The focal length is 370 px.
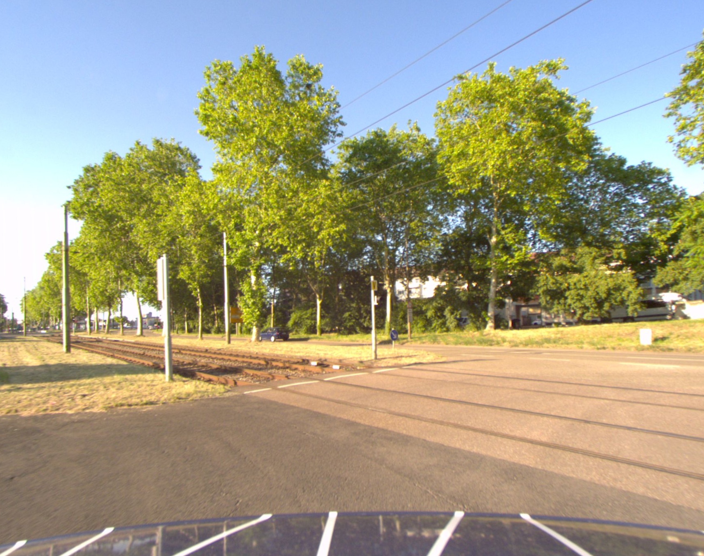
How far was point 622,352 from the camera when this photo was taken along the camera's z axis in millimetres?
19439

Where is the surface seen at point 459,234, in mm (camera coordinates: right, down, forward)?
(11731, -4487, 42594)

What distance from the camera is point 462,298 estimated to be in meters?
34.7

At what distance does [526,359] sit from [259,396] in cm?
1243

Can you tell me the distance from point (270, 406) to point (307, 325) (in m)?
46.6

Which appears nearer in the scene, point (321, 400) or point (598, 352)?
point (321, 400)

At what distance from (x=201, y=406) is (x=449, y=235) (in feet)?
145

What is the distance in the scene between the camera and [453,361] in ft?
47.9

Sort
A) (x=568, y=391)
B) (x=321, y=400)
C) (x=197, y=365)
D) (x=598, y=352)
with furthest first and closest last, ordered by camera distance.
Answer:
(x=598, y=352) > (x=197, y=365) > (x=568, y=391) > (x=321, y=400)

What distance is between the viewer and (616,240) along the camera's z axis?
36030 mm

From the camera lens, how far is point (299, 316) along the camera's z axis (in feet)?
176

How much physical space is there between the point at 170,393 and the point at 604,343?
22879 mm

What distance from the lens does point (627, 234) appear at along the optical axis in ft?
118

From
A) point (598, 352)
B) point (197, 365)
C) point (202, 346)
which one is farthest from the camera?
point (202, 346)

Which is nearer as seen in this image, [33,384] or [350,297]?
[33,384]

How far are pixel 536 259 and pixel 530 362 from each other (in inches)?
735

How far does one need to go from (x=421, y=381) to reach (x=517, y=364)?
19.4ft

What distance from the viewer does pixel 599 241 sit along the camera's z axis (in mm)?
32463

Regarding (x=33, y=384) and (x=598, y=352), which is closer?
(x=33, y=384)

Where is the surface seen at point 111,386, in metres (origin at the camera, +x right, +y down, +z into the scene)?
(-6.09, 2.75, 8.84)

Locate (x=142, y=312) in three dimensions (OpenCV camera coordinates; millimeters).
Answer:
(-27638, 4602, 47587)

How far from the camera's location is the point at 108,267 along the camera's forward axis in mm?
49146

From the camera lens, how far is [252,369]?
13854mm
